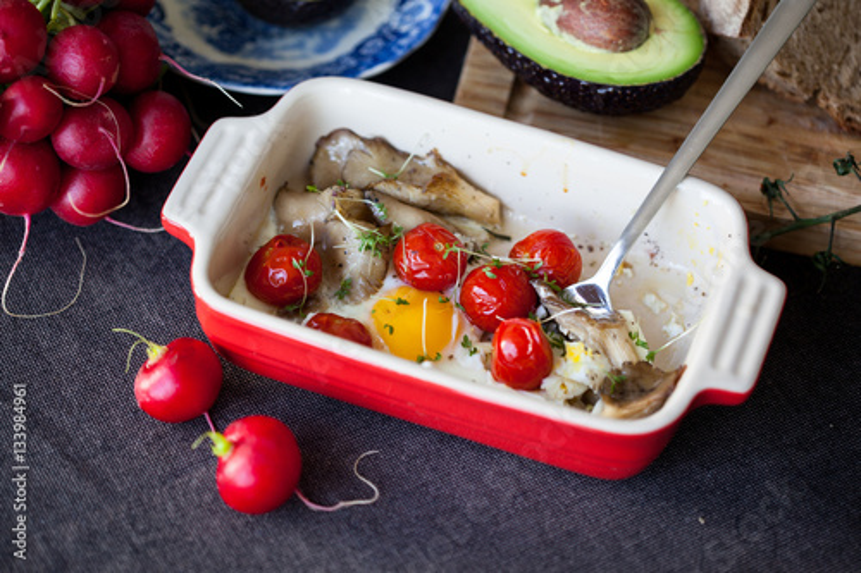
### Give me the depth of the radish seen at (x=264, y=467). Report lengths in inches. Digits only.
18.4

### longest dimension the radish seen at (x=264, y=467)
Report lengths in inches. Digits only.
2.6

### Measure how far the sliced mushroom seen at (x=400, y=176) and the red radish seen at (x=178, y=379) are from each other. Report lengths in inches. Digits only.
5.2

### How wide does the red radish seen at (x=178, y=379) measure? Report lengths in inches. Digits only.
1.2

### Hey, how wide's the radish seen at (x=264, y=467)? Report lengths in inches. Digits only.
1.3

### Please, the length of the sliced mushroom seen at (x=400, y=176)? Report lengths in inches. Digits only.
3.2

